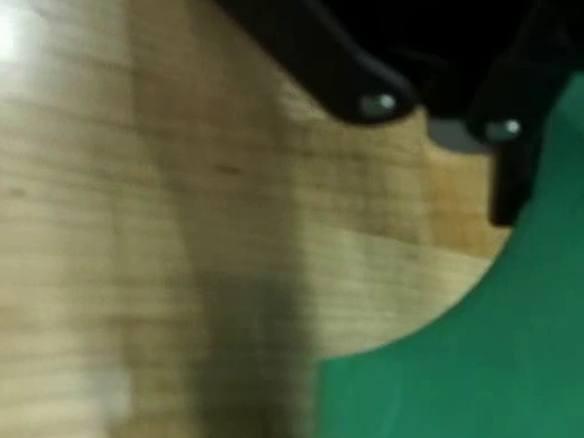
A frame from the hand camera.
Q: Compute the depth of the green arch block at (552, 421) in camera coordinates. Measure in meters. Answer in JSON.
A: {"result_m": 0.13}
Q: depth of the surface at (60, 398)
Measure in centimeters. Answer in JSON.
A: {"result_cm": 14}
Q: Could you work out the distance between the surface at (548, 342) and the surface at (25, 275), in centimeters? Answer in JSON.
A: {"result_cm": 8}
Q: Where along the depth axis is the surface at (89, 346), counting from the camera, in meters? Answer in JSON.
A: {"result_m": 0.14}
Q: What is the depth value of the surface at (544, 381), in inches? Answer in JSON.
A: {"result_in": 5}
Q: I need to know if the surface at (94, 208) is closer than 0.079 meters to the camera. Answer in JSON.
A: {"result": false}
